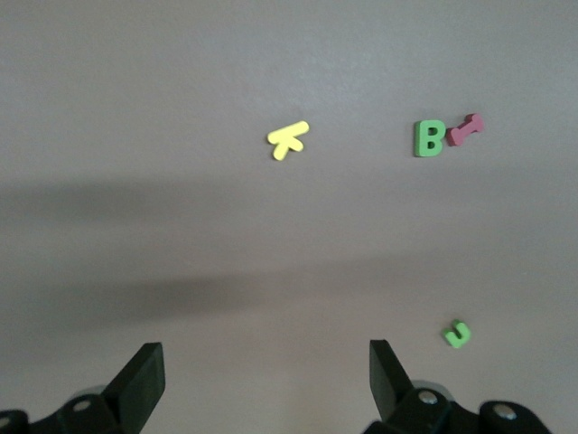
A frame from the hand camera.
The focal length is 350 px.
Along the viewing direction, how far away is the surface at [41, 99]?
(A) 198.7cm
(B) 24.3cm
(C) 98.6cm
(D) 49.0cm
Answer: B
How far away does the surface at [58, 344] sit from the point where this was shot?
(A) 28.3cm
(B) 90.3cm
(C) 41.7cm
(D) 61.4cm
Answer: A
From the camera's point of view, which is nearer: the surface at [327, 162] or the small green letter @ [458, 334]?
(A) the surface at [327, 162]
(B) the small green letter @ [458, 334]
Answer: A
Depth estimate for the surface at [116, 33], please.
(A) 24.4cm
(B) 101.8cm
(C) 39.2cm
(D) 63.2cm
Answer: A
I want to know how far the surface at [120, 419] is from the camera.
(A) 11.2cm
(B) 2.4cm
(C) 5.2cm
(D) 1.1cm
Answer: A
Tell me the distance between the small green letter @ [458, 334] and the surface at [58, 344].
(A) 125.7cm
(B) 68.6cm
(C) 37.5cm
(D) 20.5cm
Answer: C
